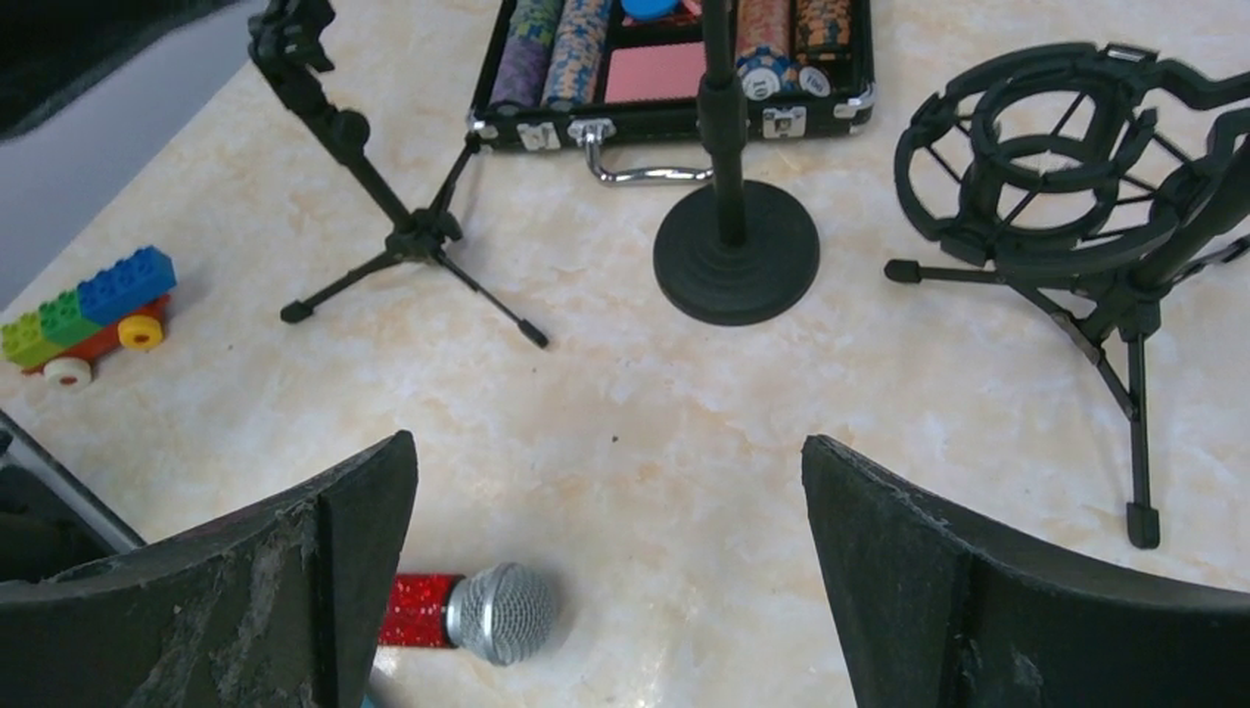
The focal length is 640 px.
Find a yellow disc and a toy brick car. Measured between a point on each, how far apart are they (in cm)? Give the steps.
Yellow disc: pixel (140, 332), depth ≈ 48.8 cm
Toy brick car: pixel (106, 316), depth ≈ 47.8 cm
Difference in the image plane ≈ 2.2 cm
Depth difference = 48.8 - 47.8 = 1.0 cm
Straight-line distance = √(difference in the image plane² + depth difference²) = √(2.2² + 1.0²) = 2.4 cm
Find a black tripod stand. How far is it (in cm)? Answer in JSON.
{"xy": [283, 50], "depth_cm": 31.3}
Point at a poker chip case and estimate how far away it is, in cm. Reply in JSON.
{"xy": [584, 124], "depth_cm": 46.5}
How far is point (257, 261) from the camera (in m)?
0.523
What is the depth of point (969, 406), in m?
0.361
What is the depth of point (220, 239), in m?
0.543
